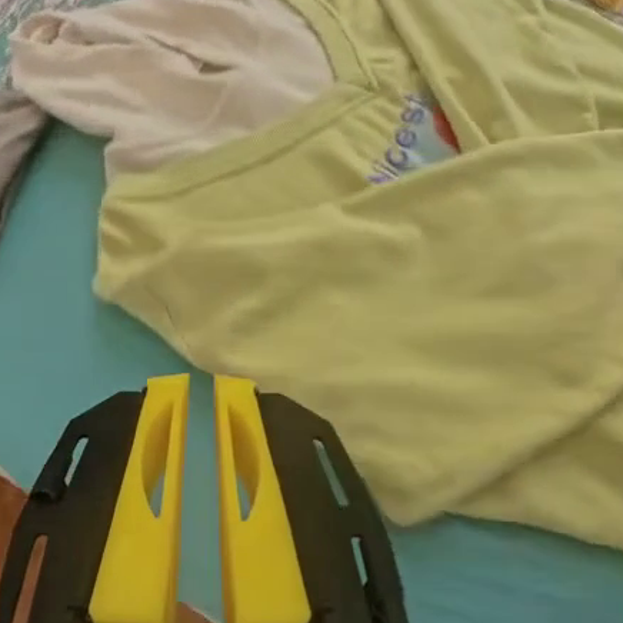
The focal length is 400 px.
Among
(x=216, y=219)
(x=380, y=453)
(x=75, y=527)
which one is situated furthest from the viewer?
(x=216, y=219)

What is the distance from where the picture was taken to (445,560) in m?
0.233

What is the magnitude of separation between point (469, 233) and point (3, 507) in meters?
1.256

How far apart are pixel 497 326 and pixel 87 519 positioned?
265 millimetres

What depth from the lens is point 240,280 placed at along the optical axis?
0.885ft

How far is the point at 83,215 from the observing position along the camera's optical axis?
1.122ft

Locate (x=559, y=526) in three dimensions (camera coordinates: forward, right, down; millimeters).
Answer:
(222, 175, 130)

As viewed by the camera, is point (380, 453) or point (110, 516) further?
point (380, 453)

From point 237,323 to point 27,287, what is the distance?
0.230 metres

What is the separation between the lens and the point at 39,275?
0.326 meters

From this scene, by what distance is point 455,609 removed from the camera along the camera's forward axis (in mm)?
222

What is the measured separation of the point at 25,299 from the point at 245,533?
0.366 meters

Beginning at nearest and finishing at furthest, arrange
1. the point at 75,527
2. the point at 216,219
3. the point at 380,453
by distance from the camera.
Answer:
the point at 75,527, the point at 380,453, the point at 216,219

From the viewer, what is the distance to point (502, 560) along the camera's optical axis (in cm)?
23.0

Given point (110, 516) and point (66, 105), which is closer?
point (110, 516)

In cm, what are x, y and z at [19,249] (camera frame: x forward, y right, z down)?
(33.9, -29.2, -7.7)

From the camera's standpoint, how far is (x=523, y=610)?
0.217 meters

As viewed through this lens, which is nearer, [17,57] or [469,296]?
[469,296]

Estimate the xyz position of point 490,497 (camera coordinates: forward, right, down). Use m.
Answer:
(0.224, 0.117, 0.108)

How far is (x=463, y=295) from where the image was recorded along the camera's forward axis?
27.4 centimetres

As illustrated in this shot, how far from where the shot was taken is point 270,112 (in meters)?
0.333

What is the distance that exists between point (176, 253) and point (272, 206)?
8.7 centimetres

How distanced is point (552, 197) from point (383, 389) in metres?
0.190
